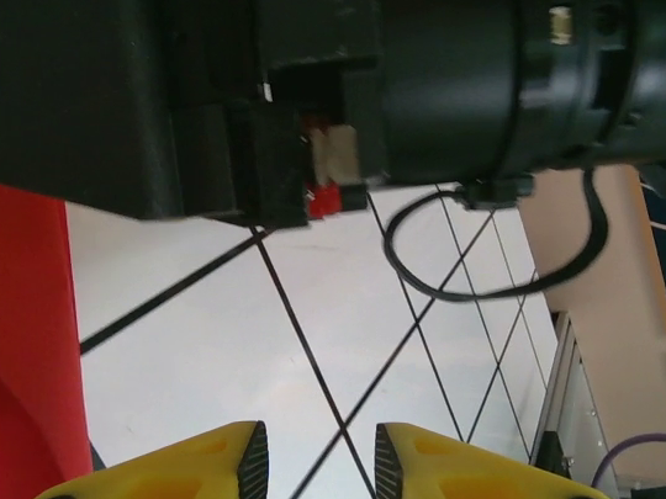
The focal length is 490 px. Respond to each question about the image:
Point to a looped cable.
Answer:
[453, 276]

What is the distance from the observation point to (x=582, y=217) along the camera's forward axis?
1.949ft

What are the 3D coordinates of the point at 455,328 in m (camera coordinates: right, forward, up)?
(0.088, 0.353, -0.057)

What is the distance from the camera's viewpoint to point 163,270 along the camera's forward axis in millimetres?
167

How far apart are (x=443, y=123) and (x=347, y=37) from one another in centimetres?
3.5

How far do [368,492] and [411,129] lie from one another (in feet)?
0.647

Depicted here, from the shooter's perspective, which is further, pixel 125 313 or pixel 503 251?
pixel 503 251

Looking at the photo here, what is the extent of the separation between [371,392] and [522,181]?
0.164m

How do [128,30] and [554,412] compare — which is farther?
[554,412]

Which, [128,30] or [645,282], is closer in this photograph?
[128,30]

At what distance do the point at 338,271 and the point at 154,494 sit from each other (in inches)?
7.31

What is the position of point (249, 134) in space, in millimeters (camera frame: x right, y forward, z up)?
(-15, 89, 21)

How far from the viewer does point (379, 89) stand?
0.078m

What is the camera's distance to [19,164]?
3.26 inches

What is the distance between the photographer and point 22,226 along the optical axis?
0.131 meters

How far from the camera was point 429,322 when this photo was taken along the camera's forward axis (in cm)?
32.3

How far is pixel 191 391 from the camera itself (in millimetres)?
167

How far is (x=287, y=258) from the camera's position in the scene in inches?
8.70
